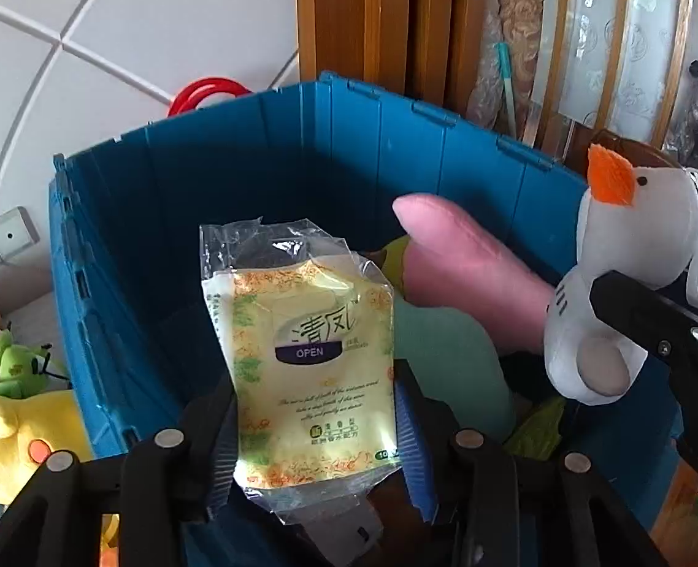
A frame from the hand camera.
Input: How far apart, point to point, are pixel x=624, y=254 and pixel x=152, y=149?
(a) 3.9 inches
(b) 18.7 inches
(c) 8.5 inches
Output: b
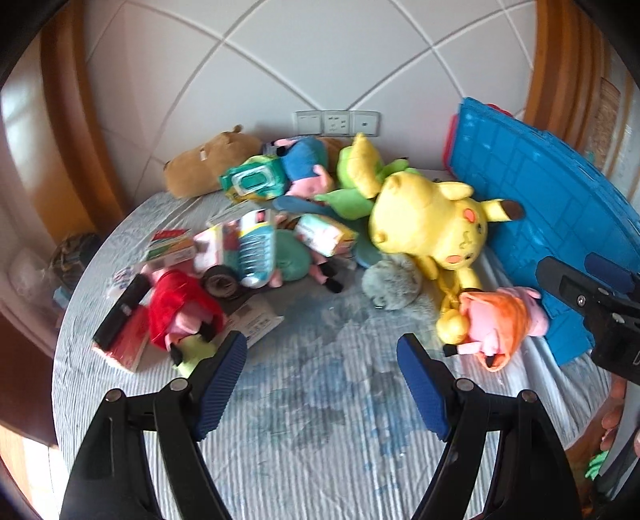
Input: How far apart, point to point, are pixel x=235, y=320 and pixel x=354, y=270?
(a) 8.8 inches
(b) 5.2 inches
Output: a
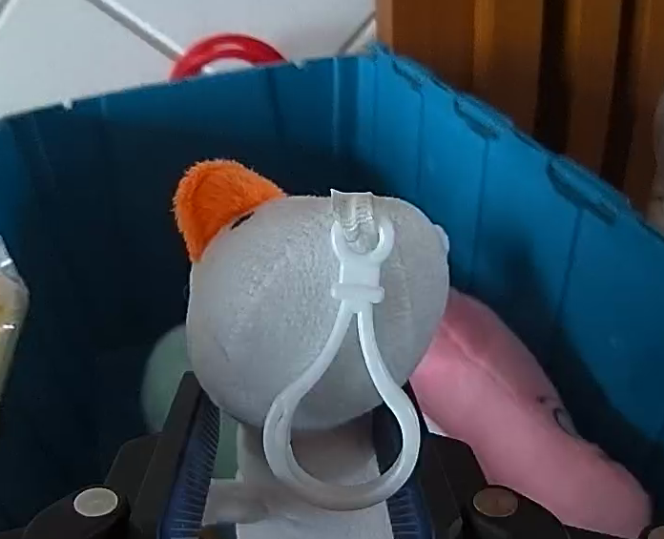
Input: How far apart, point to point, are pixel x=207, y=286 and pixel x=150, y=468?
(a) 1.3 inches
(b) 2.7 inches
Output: a
